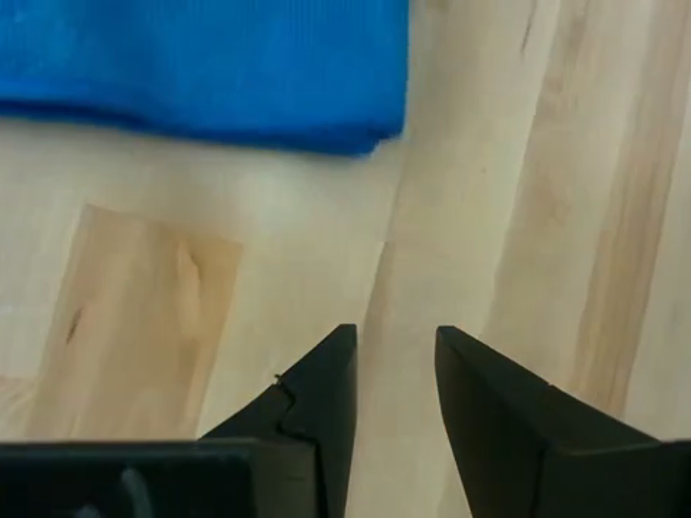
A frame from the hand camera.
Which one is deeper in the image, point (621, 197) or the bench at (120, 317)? point (621, 197)
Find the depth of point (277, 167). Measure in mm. roughly 141 millimeters
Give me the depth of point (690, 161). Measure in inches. roughly 7.8 inches
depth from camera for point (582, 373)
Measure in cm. roughly 18.4 centimeters
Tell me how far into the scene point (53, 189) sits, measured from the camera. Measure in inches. roughly 4.8 inches
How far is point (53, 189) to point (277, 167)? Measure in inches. roughly 2.3 inches
